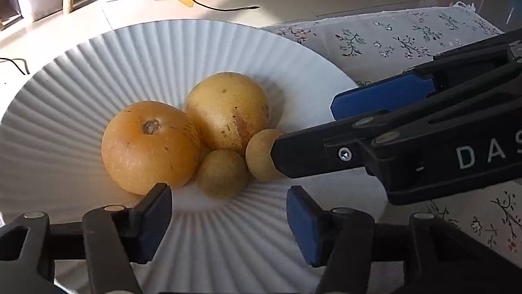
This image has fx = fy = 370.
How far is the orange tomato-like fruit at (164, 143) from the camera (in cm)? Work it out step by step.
Actual size ≈ 4.9 cm
Opposite edges: (102, 156), (199, 136)
Size in pixels = sqrt((199 - 102)^2 + (156 - 136)^2) = 99 px
Depth = focal length * actual size / size in pixels = 370 * 4.9 / 99 = 18.3 cm
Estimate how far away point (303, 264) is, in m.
0.135
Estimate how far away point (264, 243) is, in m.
0.155
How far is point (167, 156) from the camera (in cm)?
16.9
